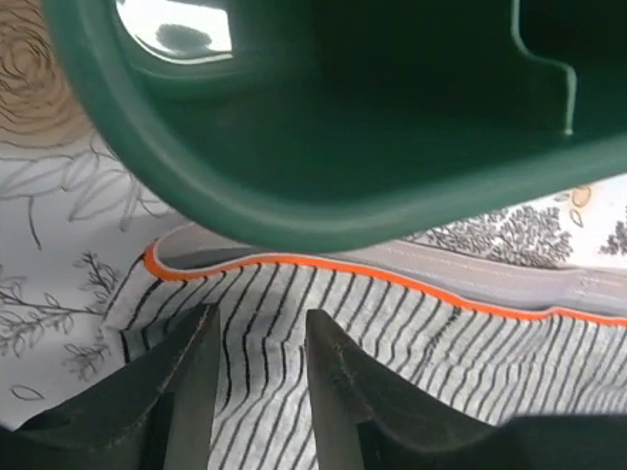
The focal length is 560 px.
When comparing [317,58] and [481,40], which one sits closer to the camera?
[481,40]

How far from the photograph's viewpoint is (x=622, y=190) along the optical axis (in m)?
0.21

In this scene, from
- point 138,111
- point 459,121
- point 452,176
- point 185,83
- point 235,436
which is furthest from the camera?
point 235,436

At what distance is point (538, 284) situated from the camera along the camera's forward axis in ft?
0.68

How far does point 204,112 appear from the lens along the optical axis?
0.358 feet

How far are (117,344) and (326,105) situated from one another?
0.273 ft

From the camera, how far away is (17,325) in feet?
0.42

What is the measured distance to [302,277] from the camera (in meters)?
0.16

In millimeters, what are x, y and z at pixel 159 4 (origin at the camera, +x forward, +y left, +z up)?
(121, 34, 50)

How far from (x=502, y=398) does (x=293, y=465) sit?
0.286 feet

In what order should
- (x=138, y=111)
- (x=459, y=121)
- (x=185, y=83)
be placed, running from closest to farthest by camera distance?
(x=138, y=111) → (x=459, y=121) → (x=185, y=83)

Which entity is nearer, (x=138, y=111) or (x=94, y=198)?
(x=138, y=111)

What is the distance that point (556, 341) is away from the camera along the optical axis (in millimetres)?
220

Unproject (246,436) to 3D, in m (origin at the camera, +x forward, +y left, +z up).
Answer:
(0.169, 0.021, -0.062)

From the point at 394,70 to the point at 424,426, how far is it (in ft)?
0.23

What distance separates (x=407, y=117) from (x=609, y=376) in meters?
0.20

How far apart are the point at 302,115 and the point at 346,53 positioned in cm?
3.1

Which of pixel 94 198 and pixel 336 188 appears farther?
pixel 94 198

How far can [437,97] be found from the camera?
0.10m

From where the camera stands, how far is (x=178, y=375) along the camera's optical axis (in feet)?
0.31

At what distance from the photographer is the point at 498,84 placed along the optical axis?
0.295 feet

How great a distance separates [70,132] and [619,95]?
10.8 centimetres

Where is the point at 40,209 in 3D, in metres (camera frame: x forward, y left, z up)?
(0.124, 0.063, 0.006)
